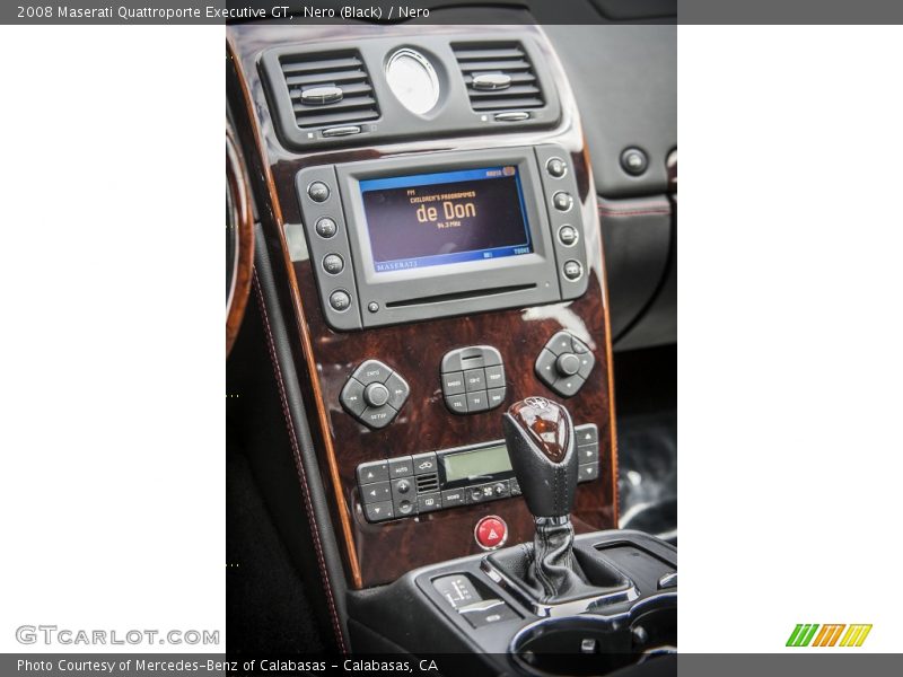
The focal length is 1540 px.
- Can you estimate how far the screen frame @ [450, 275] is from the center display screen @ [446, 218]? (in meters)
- roughly 0.05 m
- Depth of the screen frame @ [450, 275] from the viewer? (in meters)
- About 1.28 m from the camera.
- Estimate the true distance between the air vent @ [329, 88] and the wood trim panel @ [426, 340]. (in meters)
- About 0.22 m.
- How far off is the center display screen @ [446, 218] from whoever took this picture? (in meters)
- 1.28 m.
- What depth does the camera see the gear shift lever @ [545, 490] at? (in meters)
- Close to 1.13 m.
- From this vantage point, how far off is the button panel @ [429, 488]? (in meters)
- Depth: 1.29 m.
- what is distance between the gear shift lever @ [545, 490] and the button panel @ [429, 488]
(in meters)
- The distance is about 0.19 m.
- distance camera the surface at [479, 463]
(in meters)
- Close to 1.31 m.
